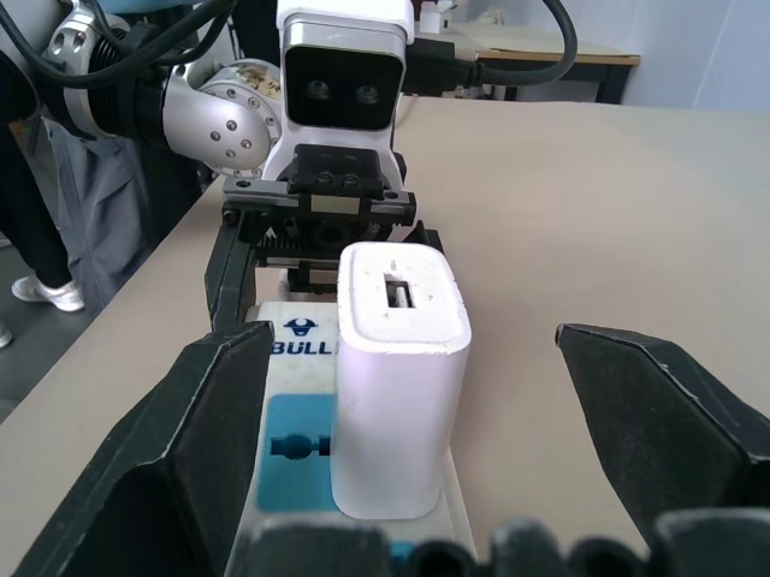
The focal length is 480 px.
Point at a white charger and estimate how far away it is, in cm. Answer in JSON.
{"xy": [404, 327], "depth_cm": 8.9}
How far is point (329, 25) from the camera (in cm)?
15.0
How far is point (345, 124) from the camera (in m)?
0.182
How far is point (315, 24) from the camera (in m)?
0.150
